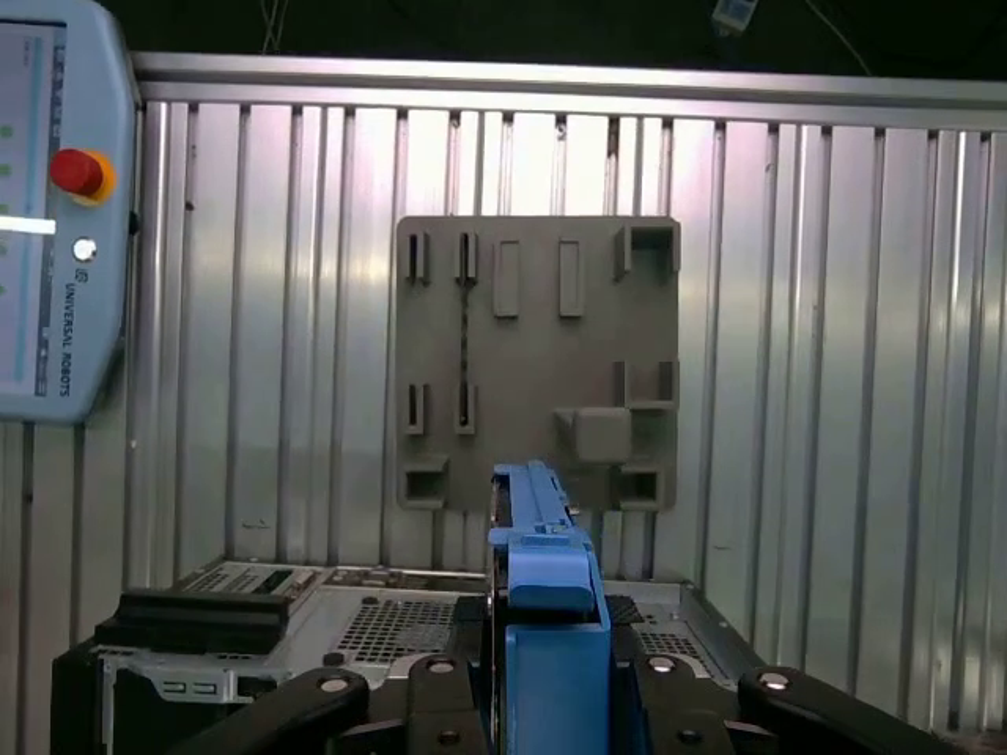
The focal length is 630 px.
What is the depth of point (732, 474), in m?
0.469
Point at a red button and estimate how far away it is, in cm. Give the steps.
Position in the image: (74, 172)
Edges: (70, 192), (84, 152)
Size in the image = sqrt((84 - 70)^2 + (192 - 152)^2) = 42 px
True size: about 2.8 cm
Depth = focal length * true size / size in the image = 630 * 2.8 / 42 = 42.0 cm
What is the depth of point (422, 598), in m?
0.405
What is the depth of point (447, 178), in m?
0.472
